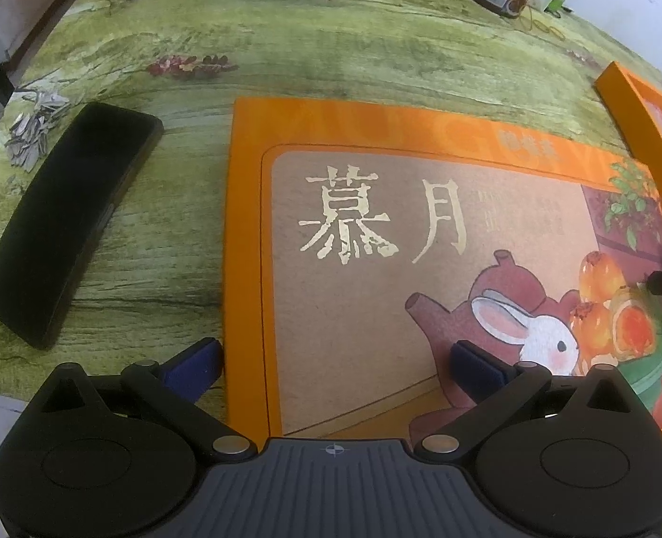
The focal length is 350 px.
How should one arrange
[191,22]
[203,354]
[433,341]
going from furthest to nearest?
[191,22] > [433,341] > [203,354]

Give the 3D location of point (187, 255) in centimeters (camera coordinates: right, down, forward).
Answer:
(-7.8, -0.7, 18.3)

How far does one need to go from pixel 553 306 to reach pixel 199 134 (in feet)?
0.778

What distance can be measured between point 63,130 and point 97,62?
7.8 cm

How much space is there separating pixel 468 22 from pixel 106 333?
17.45 inches

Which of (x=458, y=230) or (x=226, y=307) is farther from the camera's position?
(x=458, y=230)

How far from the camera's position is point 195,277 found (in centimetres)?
18.1

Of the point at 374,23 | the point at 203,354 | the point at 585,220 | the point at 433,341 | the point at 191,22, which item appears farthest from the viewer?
the point at 374,23

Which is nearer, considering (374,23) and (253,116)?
(253,116)

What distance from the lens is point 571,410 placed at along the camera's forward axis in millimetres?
63

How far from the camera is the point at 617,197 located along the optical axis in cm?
20.8

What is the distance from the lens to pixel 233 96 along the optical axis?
0.222 meters

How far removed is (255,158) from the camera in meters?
0.159

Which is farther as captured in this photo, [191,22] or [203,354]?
[191,22]

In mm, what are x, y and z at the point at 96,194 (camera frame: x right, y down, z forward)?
(-139, -43, 174)

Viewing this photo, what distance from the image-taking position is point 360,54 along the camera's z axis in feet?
0.838

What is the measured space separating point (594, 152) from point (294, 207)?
24.7 cm

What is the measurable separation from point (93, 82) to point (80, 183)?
0.112 meters

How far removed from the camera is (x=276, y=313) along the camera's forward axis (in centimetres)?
13.9

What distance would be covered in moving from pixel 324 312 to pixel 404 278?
0.128 feet

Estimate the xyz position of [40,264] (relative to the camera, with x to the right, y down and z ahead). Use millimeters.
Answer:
(-169, -1, 155)

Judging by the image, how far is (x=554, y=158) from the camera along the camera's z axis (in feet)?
0.659

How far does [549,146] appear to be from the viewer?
204mm
